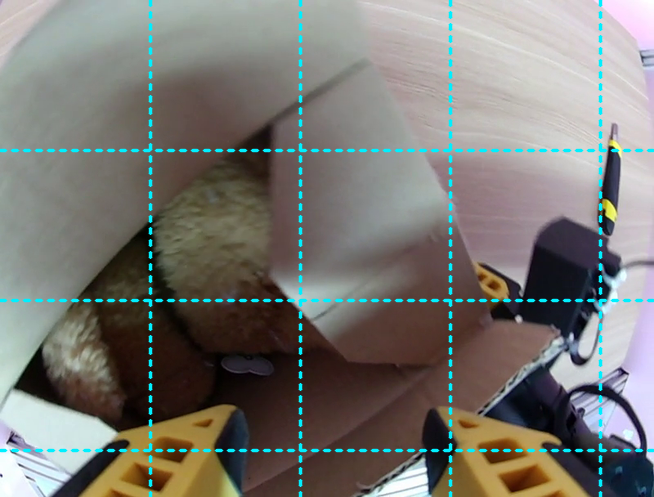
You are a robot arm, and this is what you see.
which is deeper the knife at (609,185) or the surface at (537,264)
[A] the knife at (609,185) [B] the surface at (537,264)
A
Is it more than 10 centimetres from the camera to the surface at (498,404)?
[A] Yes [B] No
A
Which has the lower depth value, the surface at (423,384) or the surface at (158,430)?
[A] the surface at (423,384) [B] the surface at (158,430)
B
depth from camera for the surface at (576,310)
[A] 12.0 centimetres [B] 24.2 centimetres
A
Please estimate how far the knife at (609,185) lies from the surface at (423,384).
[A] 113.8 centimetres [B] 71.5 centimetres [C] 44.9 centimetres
C
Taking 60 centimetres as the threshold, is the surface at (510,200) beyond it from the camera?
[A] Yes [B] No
B
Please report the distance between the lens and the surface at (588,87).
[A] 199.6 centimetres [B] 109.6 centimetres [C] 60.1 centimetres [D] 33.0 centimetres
D
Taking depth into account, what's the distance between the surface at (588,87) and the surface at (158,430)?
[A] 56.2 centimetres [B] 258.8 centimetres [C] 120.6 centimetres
A
